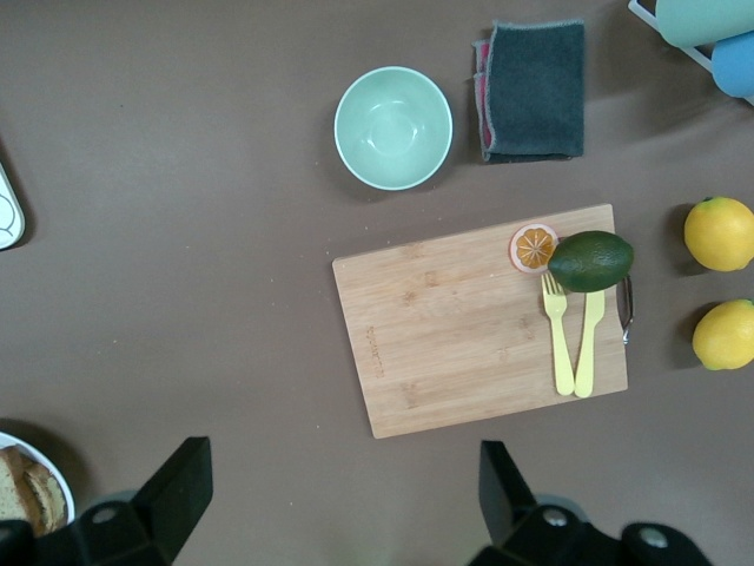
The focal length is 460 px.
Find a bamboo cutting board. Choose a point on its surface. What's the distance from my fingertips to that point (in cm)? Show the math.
Where the fingertips would meet: pixel (349, 451), depth ≈ 16.4 cm
Bamboo cutting board: pixel (477, 318), depth ≈ 55.0 cm
Ahead = object depth - fingertip depth = 55.0 - 16.4 = 38.6 cm
Right of the fingertips ≈ 12.9 cm
Down from the fingertips ≈ -1.9 cm
Total distance = sqrt(ahead^2 + right^2 + down^2) = sqrt(38.6^2 + 12.9^2 + (-1.9)^2) = 40.7 cm
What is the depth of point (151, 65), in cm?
49.8
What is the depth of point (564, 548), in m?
0.10
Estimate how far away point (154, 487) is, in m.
0.12
